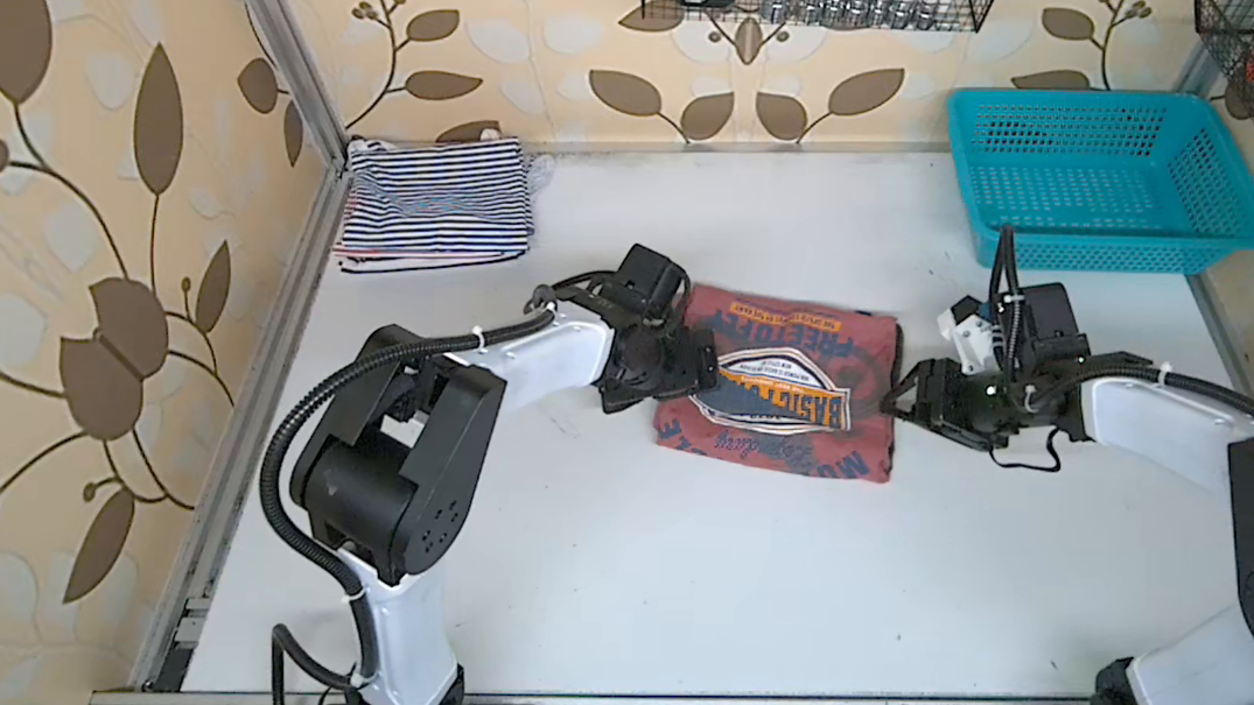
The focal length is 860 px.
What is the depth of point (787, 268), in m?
1.083
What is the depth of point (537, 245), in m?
1.136
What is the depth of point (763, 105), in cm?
121.7
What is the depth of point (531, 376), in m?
0.604
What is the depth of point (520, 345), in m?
0.604
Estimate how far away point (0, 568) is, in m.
0.686
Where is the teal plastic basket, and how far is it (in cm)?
(1108, 183), 119.3 cm
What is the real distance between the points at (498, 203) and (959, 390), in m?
0.608
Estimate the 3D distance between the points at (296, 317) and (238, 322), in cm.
6.8
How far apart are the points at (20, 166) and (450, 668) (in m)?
0.532
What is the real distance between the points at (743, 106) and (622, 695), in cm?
75.2
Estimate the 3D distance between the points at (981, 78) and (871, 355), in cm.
43.4
